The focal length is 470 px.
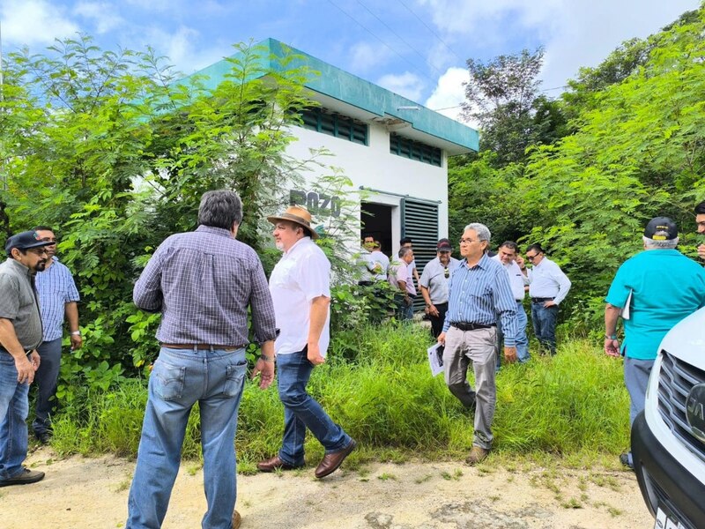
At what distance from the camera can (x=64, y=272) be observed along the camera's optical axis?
4.38 meters

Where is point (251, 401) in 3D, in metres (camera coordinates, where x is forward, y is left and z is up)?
(4.02, 0.87, -1.18)

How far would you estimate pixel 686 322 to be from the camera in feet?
7.36

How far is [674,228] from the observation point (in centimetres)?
321

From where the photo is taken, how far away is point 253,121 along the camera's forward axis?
5383 millimetres

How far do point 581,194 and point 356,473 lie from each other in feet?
22.8

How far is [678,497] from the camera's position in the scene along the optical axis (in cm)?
167

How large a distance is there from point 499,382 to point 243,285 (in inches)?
126

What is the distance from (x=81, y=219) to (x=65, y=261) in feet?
1.57

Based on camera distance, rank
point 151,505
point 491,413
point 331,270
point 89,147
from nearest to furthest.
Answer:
point 151,505 → point 491,413 → point 89,147 → point 331,270

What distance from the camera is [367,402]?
13.0ft

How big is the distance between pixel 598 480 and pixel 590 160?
25.1ft

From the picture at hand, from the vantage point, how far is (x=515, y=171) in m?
15.8

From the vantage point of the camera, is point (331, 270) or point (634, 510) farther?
point (331, 270)

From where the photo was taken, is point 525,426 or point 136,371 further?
point 136,371

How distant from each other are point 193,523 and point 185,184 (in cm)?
360

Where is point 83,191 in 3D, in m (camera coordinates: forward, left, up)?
(5.44, 3.15, 0.85)

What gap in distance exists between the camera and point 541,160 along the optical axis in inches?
408

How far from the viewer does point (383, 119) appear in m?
8.68

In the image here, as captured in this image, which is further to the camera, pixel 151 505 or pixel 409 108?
pixel 409 108

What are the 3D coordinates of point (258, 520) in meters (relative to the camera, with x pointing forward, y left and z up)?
(2.77, 0.56, -1.52)

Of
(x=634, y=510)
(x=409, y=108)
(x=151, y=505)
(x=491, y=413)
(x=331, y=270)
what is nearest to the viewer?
(x=151, y=505)

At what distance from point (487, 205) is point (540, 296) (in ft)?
23.3
